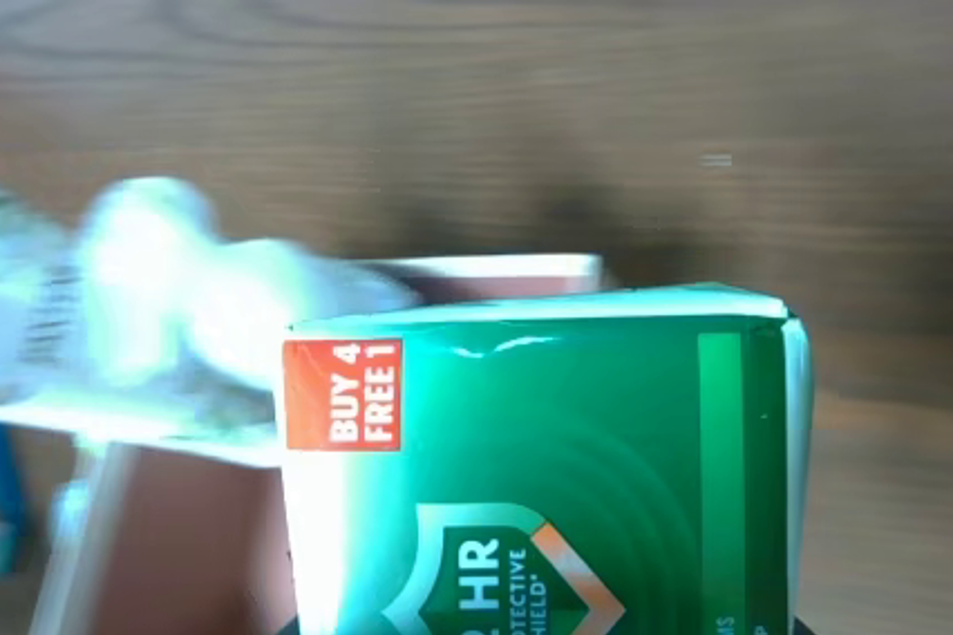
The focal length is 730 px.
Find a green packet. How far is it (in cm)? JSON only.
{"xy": [544, 461], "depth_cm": 6.7}
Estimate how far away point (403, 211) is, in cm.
36.3
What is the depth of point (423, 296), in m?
0.245
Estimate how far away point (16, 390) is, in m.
0.207
